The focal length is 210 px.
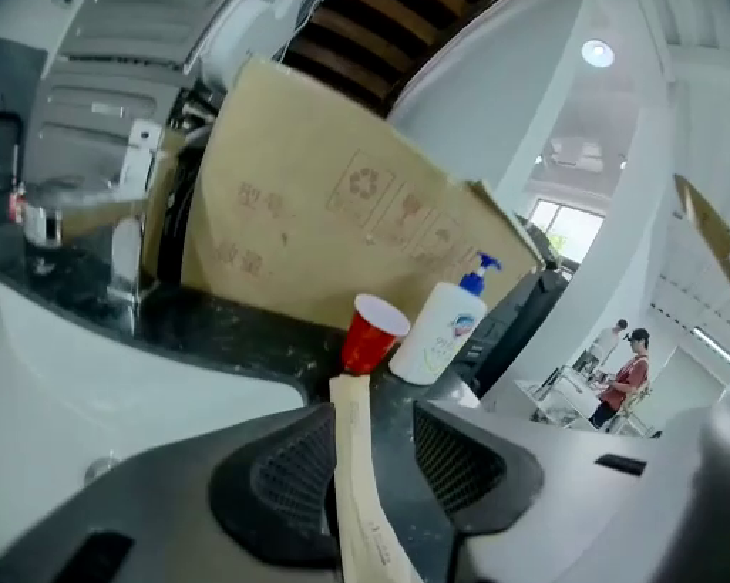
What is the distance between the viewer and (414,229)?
263 mm

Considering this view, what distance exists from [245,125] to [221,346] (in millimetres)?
230

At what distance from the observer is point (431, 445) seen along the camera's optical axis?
7.6 centimetres

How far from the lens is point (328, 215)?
0.237m

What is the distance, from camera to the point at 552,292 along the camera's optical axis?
108.0 cm

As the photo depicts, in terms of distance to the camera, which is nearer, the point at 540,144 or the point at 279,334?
the point at 279,334

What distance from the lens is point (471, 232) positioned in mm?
277

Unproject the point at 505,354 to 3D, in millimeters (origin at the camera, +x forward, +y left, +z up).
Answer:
(1112, -843, -373)

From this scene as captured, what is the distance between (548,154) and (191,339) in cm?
499.8

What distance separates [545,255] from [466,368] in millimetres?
671

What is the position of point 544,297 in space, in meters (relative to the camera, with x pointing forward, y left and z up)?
(1.085, -1.097, -0.027)

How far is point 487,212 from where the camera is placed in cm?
26.3

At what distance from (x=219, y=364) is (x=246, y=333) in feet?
0.184

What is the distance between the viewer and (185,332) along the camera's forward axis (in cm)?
18.9

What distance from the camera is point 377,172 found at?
0.721 feet

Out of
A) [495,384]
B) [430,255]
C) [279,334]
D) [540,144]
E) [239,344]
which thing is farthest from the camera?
[495,384]

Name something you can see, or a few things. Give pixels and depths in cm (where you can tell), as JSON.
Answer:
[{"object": "red cup", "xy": [374, 336], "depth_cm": 23.7}, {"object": "flat cream tube", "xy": [359, 511]}]

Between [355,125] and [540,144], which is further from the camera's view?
[540,144]
